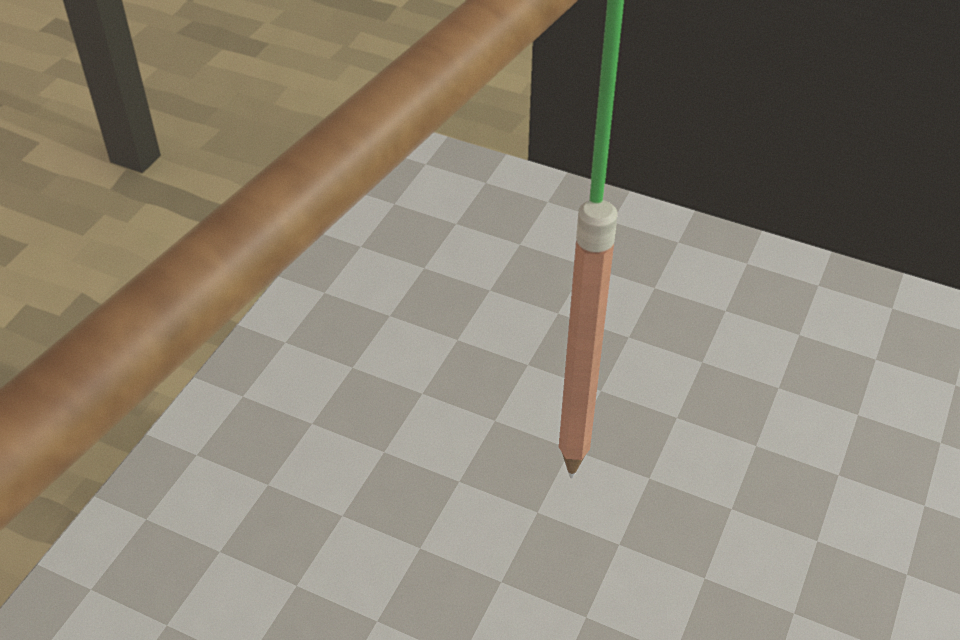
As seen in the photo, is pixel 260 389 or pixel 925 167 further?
pixel 925 167

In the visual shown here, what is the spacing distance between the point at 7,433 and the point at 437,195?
0.641 metres

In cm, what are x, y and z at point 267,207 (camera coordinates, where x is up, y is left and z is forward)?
(1.3, 2.5, 13.7)

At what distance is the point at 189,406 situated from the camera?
2.073ft

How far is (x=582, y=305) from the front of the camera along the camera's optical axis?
0.814 feet

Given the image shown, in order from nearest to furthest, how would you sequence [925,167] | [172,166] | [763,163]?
[925,167] < [763,163] < [172,166]

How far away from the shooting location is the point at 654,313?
0.679 m

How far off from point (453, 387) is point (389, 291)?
0.271ft

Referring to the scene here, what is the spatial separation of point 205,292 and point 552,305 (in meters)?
0.558

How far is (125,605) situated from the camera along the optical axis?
550 mm

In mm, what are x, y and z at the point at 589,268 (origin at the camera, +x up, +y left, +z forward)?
(11, -22, 240)

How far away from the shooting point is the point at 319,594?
0.555 metres

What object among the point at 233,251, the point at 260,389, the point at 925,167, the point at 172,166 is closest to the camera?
the point at 233,251

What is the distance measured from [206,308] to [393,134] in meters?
0.035

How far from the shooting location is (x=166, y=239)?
6.543ft

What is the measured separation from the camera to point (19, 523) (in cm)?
160.8

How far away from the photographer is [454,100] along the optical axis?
0.157 meters

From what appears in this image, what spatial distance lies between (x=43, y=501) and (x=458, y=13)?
1616 mm

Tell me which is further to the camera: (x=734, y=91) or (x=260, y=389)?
(x=734, y=91)

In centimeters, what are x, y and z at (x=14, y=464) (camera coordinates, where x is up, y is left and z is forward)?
(-1.4, 4.5, 11.5)

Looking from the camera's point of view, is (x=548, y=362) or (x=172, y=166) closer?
(x=548, y=362)

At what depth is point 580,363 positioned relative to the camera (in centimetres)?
26.2
